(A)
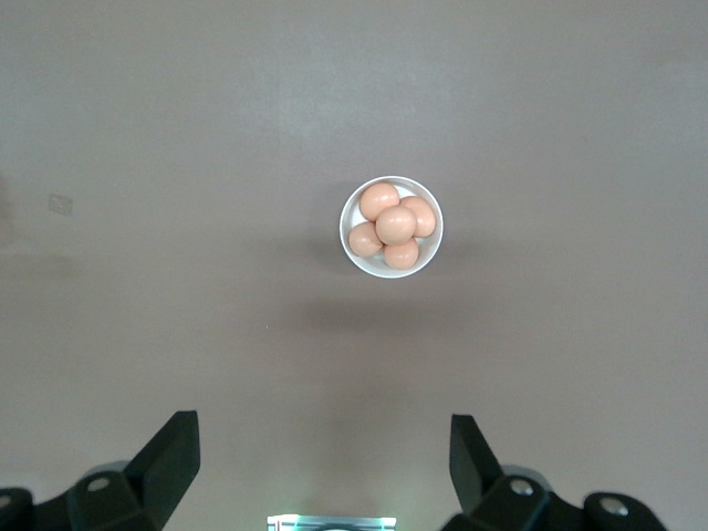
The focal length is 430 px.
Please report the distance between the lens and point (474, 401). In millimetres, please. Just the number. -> 602
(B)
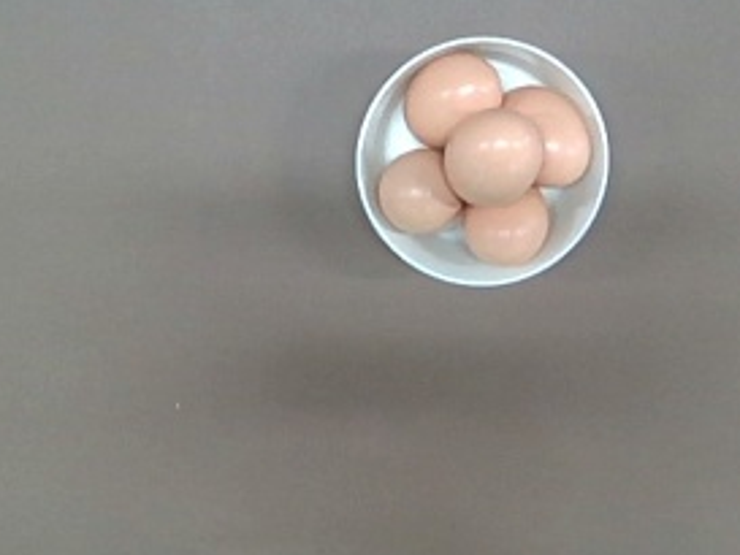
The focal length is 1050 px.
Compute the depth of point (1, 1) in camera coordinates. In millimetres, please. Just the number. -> 529
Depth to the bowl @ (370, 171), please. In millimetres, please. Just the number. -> 514
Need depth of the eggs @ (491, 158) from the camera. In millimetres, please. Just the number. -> 482
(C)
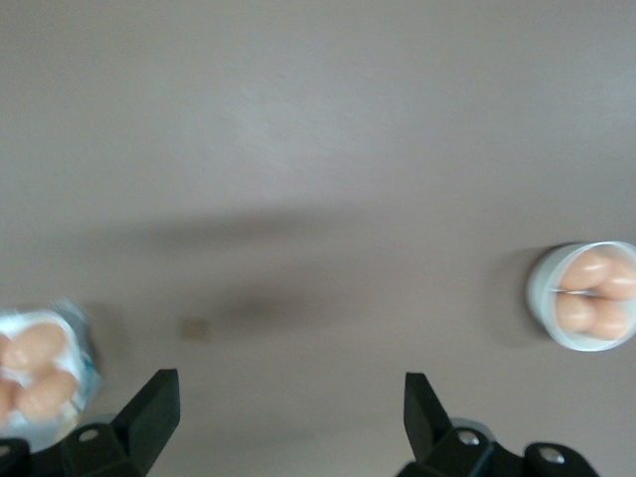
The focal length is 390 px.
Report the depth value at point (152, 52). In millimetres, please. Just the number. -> 343
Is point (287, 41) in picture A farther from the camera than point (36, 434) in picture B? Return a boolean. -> false
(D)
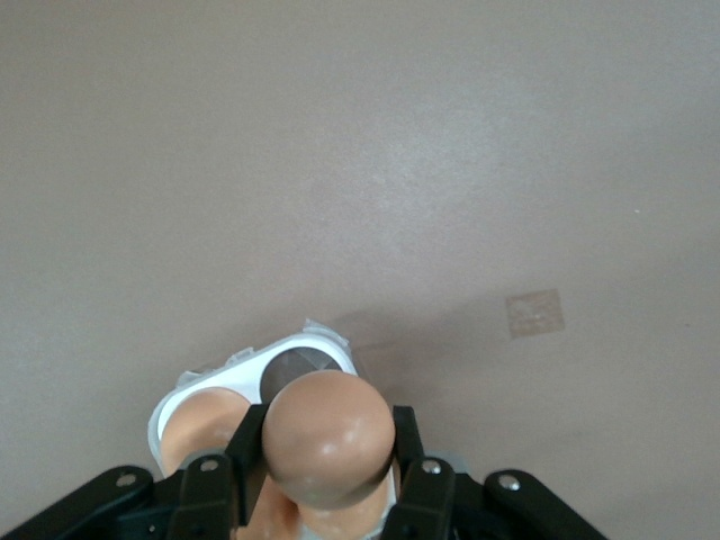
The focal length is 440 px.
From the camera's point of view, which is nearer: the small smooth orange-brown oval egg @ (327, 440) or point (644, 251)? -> small smooth orange-brown oval egg @ (327, 440)
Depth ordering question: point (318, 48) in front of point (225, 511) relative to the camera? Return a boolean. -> false
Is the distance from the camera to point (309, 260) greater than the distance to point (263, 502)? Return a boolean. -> true
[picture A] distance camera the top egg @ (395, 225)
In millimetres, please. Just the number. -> 477
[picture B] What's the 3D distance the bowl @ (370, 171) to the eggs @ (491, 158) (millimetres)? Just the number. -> 65
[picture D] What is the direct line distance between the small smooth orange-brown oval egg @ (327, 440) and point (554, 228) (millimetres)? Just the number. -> 172
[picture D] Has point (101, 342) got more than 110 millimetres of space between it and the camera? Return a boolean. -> true
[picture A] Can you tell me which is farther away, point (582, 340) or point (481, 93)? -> point (582, 340)
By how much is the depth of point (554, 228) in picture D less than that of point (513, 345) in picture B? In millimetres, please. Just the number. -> 332
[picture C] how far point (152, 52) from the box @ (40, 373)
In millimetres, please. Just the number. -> 305
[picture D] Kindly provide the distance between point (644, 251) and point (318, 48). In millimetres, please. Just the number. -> 209
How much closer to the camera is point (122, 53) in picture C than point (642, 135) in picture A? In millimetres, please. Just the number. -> 170
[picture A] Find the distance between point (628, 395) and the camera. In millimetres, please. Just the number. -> 596
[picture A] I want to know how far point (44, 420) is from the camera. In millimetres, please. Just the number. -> 616
